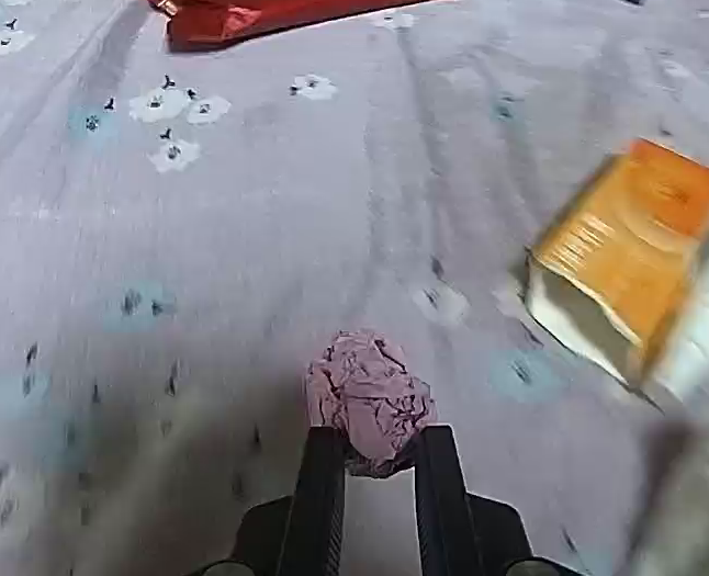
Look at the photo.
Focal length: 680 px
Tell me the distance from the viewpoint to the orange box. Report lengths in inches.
I'd say 9.2 in.

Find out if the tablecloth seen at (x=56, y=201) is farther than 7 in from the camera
Yep.

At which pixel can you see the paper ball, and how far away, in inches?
(x=371, y=398), 5.9 in

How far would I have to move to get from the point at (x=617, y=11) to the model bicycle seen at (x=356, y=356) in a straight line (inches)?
No model bicycle in view, so I can't say.

